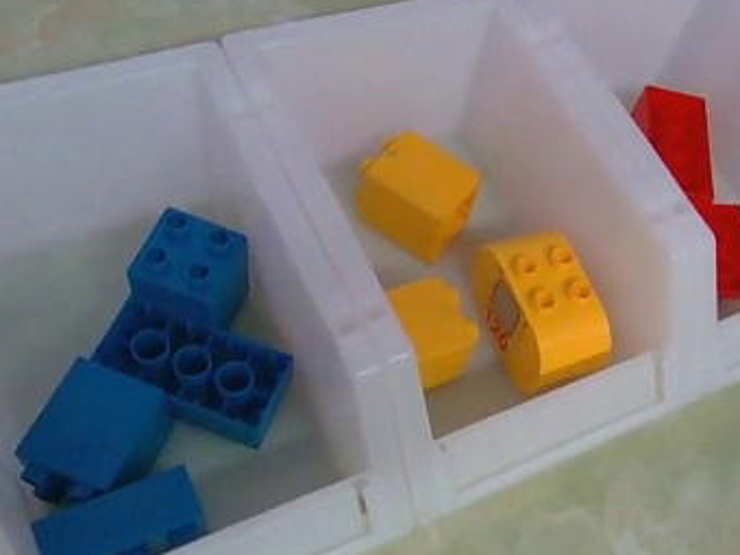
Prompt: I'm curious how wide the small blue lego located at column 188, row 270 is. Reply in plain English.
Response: It's about 4.1 centimetres across.

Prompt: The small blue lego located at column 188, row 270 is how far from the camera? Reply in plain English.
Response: Looks like 29.8 centimetres.

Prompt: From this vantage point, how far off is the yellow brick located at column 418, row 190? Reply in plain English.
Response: 34.7 centimetres, roughly.

